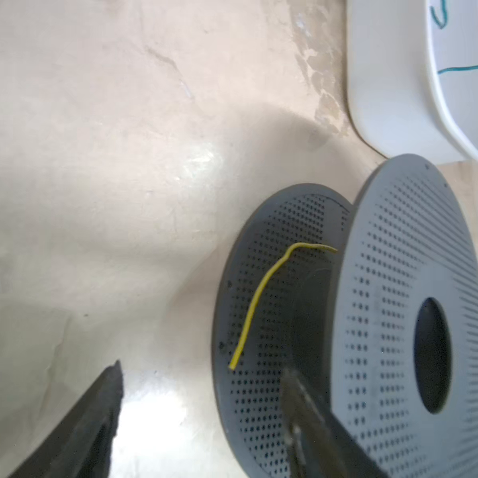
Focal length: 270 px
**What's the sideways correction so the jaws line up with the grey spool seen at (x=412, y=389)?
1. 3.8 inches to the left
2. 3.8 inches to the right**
2

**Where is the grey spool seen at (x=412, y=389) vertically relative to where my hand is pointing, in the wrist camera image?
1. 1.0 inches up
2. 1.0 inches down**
2

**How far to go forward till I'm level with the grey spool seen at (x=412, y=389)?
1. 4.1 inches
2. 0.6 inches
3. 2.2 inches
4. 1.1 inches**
2

